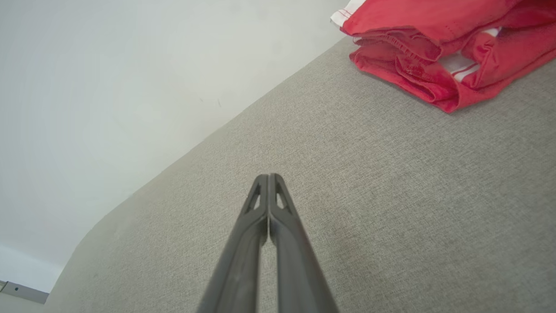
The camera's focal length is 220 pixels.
I'd like the distance from the camera to the folded garment seen at (442,50). Round it.
Answer: About 17 centimeters.
Please tell me the depth of the surface at (160,157) as seen from the camera. Round it.
Answer: About 70 centimeters.
What's the distance to the surface at (337,162) from the camera position? Round it.
Answer: About 21 centimeters.
Please report the distance between the lens and the surface at (129,177). Round it.
Answer: About 73 centimeters.
What distance is the surface at (505,73) from the camera at? Round it.
Answer: About 16 centimeters.
Estimate the distance from the camera to the surface at (98,143). Round it.
Answer: About 65 centimeters.
